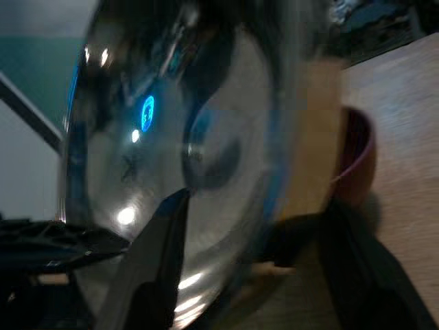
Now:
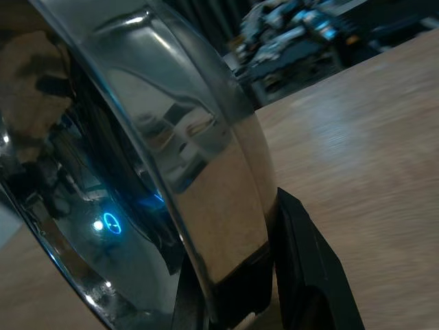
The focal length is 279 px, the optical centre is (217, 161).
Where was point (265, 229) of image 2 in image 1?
on the gripper
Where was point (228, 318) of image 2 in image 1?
on the gripper
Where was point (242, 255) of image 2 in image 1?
on the gripper
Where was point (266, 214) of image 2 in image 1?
on the gripper
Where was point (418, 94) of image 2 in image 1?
out of view
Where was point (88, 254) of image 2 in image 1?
hidden
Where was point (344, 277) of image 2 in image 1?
on the gripper
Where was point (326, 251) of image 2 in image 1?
on the gripper
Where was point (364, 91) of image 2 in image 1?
out of view
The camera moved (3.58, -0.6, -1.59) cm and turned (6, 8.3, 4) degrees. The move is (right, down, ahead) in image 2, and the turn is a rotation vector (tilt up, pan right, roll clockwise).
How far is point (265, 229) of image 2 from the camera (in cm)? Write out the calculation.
Match in image 1: it moves with the camera, so can't triangulate
Depth by eye ≈ 7.0 cm
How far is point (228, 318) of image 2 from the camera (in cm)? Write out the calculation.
Match in image 1: it moves with the camera, so can't triangulate
Depth by eye ≈ 6.9 cm
